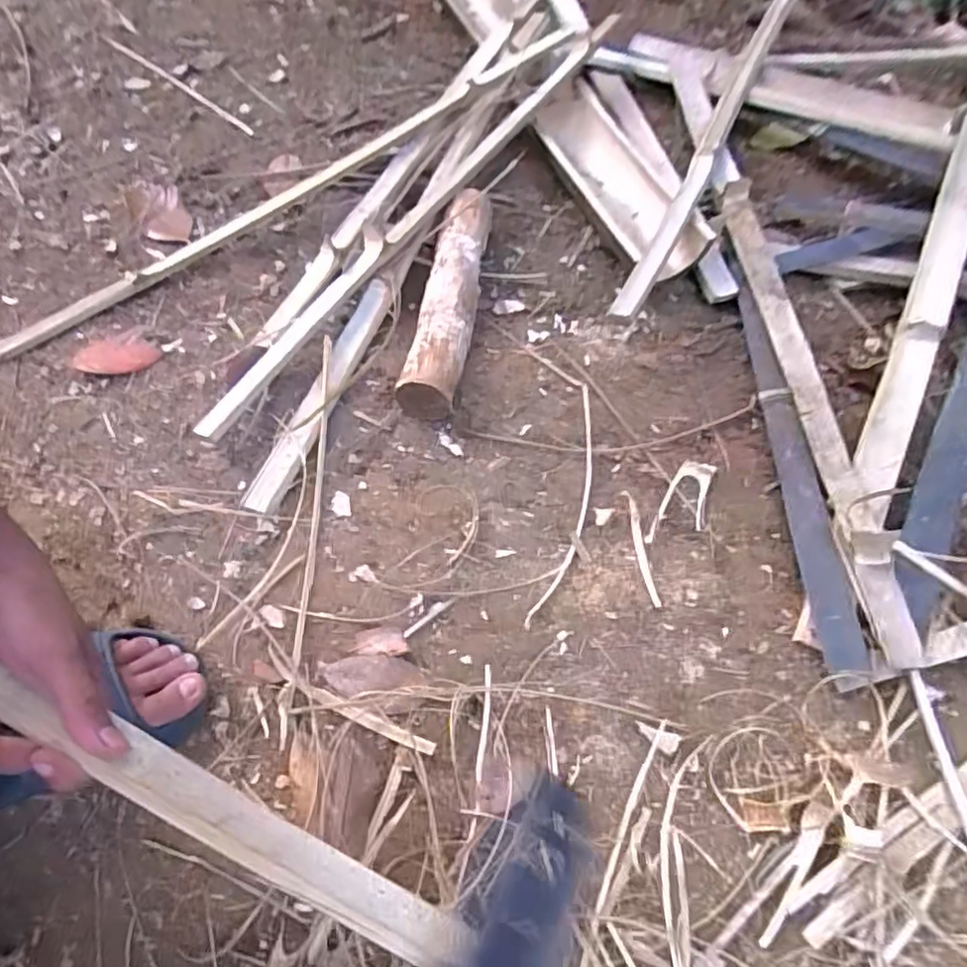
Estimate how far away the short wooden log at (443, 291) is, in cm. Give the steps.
Edge pixels: (480, 191), (417, 417)
Actual size ≈ 27.4 cm
Apparent size = √((480 - 417)² + (417 - 191)²) = 235 px
Focal length ≈ 630 px
Distance = focal length · actual size / apparent size = 630 · 27.4 / 235 = 73.5 cm
